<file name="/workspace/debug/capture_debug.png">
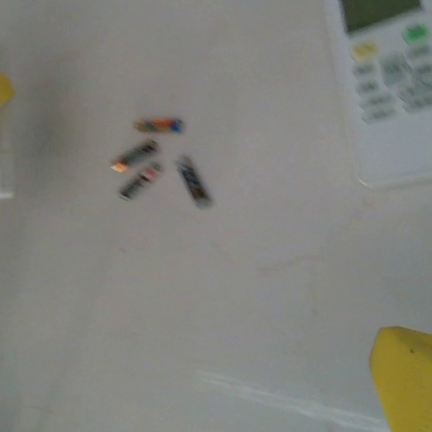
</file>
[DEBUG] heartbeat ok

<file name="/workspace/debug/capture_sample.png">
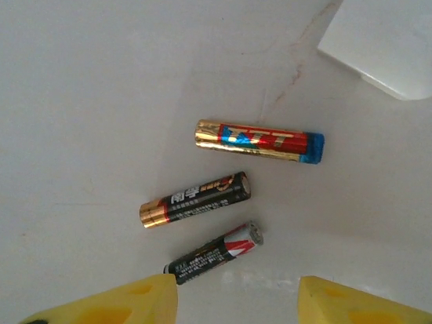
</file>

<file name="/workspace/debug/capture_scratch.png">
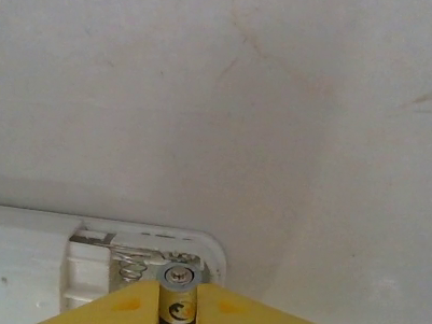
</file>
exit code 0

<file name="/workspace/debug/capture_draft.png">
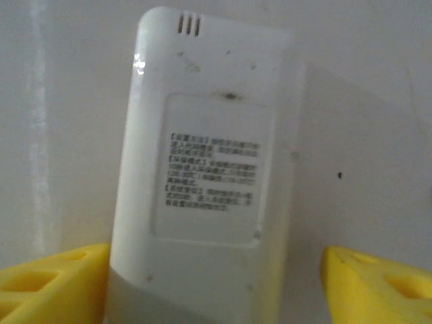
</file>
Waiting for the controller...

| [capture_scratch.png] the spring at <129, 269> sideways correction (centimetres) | left: 1.2 |
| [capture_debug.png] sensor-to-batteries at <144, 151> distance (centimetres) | 31.7 |
